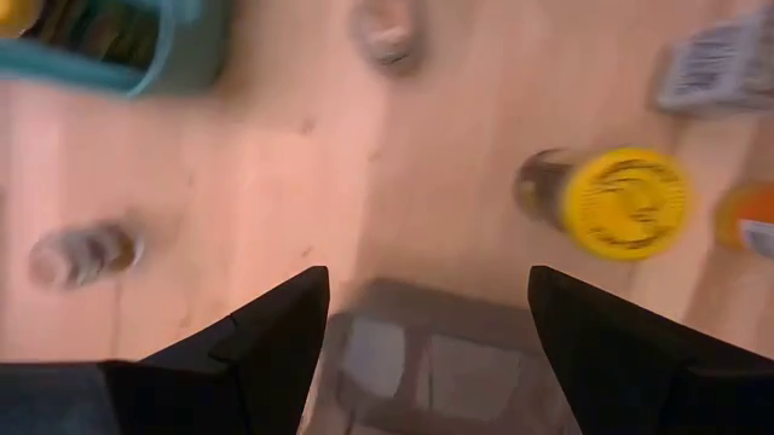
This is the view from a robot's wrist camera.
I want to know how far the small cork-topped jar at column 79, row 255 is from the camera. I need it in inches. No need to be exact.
About 10 in.
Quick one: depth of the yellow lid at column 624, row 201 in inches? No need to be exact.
About 6 in.
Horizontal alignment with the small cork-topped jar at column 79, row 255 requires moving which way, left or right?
Left.
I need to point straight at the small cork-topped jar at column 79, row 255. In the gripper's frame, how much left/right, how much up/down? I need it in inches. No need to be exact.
8 in left, 2 in down.
